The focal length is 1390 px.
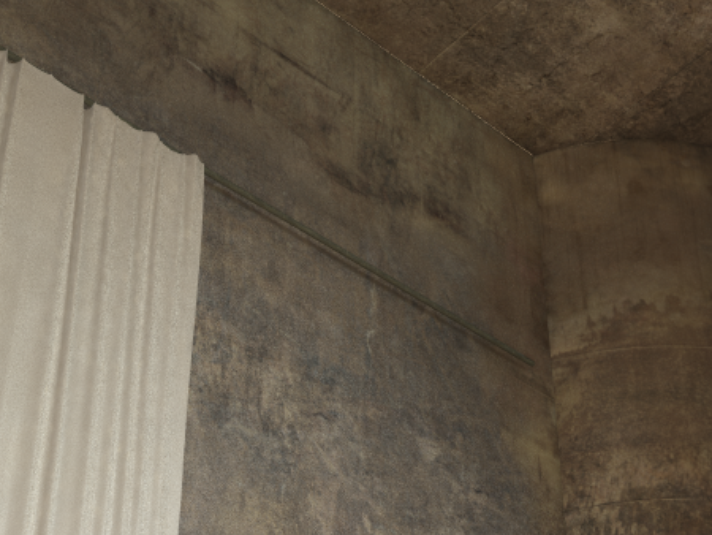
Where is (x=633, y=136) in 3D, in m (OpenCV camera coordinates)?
(2.75, -1.26, 14.28)

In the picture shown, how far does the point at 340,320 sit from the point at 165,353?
207cm

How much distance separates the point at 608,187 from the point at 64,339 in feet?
22.5

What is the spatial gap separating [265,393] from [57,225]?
6.08 feet

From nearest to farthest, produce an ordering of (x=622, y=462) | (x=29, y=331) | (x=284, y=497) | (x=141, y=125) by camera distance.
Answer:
(x=29, y=331)
(x=284, y=497)
(x=141, y=125)
(x=622, y=462)

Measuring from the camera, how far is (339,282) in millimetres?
11202

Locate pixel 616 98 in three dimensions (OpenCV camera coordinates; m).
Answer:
(2.50, -1.58, 13.92)

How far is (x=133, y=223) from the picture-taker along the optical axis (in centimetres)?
974

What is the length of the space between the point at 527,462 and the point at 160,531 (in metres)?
4.23

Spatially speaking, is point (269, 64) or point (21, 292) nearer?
point (21, 292)

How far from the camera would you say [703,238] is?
531 inches

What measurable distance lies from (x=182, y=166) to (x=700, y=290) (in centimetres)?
526

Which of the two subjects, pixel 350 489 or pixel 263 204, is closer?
pixel 350 489

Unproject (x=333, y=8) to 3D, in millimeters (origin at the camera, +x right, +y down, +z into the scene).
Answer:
(-199, -2248, 13152)

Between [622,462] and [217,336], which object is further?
[622,462]

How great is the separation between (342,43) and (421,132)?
104cm

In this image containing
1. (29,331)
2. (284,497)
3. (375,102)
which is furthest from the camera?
(375,102)

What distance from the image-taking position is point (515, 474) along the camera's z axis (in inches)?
453

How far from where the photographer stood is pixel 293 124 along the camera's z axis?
11.9 meters

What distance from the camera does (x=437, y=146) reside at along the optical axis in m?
13.3

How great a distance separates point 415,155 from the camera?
42.4ft

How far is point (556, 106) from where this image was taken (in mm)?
13989

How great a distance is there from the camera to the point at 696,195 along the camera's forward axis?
13.9m
